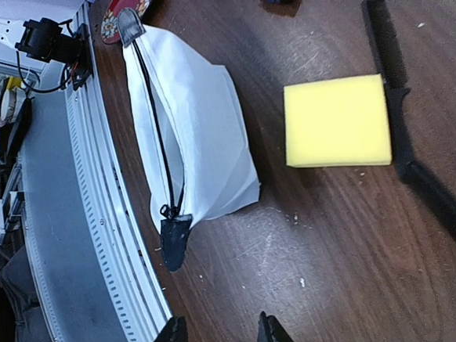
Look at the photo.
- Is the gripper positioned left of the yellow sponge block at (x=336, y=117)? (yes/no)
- Yes
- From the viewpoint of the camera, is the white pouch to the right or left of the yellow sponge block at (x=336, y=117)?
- Left
